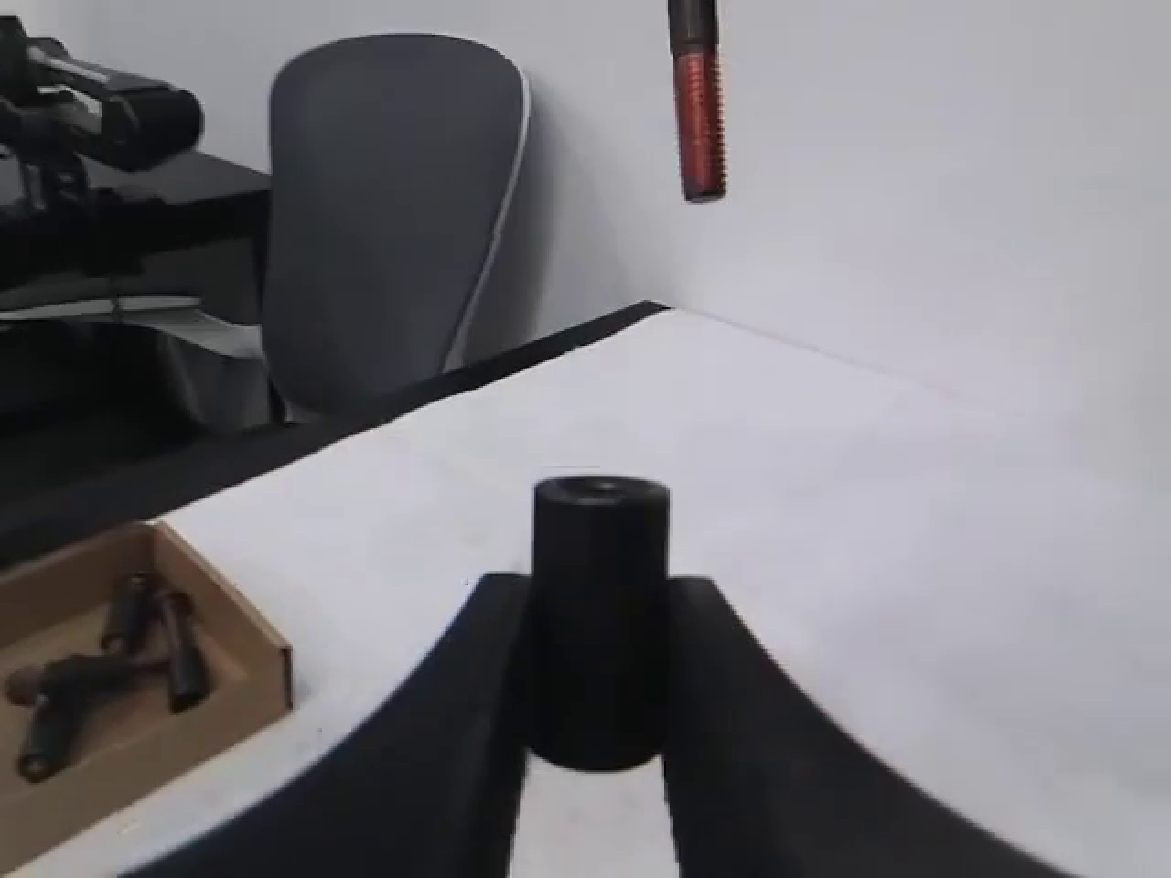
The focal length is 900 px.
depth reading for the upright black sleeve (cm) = 10.6
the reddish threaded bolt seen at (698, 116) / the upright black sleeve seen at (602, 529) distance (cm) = 9.8
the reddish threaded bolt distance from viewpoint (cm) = 17.2
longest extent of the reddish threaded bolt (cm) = 2.8
